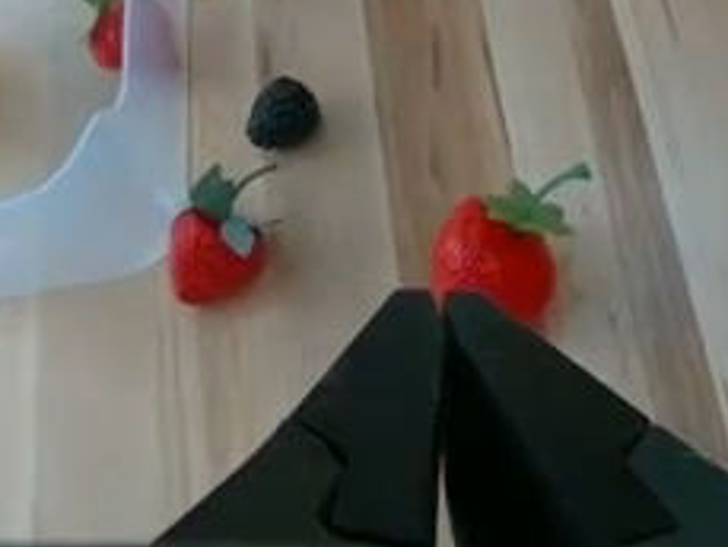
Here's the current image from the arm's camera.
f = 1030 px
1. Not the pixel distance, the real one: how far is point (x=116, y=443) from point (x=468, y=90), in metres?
0.164
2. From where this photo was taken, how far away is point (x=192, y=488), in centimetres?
32.7
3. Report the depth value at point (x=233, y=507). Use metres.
0.063
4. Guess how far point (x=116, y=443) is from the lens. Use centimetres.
34.0
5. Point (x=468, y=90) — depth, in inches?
13.6
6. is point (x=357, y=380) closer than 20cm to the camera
Yes.
